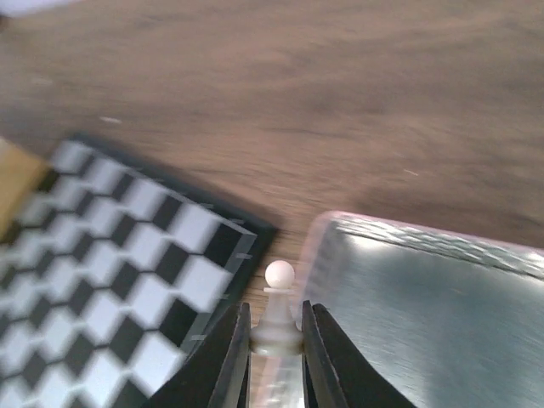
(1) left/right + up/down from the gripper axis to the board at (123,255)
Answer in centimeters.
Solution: Shift 12.6 centimeters to the left and 8.4 centimeters down.
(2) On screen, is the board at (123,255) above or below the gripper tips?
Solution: The board at (123,255) appears above the gripper tips in the camera image.
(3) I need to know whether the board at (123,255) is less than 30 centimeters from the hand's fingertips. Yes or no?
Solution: yes
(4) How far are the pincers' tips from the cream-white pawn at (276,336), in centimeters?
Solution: Around 0.8 centimeters to the cream-white pawn at (276,336).
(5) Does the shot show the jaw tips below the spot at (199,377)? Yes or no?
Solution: No.
